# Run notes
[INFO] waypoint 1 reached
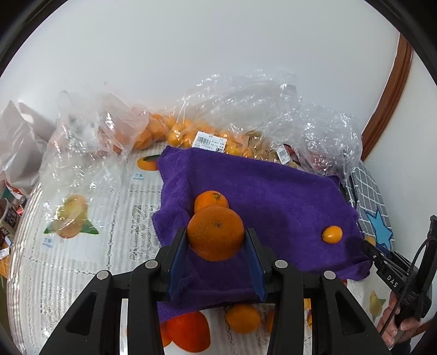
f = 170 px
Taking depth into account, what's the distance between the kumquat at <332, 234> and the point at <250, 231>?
208 millimetres.
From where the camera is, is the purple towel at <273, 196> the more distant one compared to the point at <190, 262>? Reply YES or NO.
YES.
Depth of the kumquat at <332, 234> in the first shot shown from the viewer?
221 millimetres.
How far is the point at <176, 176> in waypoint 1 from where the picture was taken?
216 millimetres.
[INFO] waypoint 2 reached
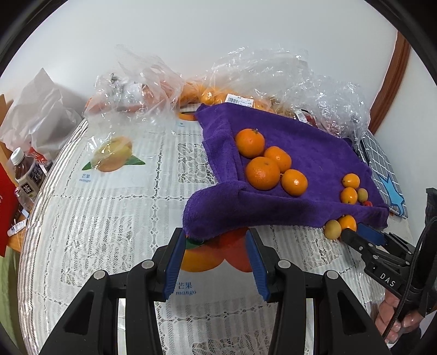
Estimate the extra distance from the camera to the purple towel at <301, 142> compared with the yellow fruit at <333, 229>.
140 millimetres.
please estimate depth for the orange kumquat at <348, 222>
168 millimetres.
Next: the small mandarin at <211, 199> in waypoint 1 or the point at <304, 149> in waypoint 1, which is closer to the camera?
The small mandarin at <211, 199> in waypoint 1.
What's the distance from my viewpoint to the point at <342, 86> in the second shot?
250 millimetres.
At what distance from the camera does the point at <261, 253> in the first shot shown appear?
86 millimetres.
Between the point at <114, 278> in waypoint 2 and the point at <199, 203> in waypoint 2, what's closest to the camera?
The point at <114, 278> in waypoint 2.
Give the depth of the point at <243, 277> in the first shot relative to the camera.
171 millimetres.
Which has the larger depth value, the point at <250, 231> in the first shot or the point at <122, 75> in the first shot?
The point at <122, 75> in the first shot.
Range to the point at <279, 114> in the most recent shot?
333 millimetres.
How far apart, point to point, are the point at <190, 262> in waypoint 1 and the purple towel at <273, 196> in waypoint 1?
185 millimetres.
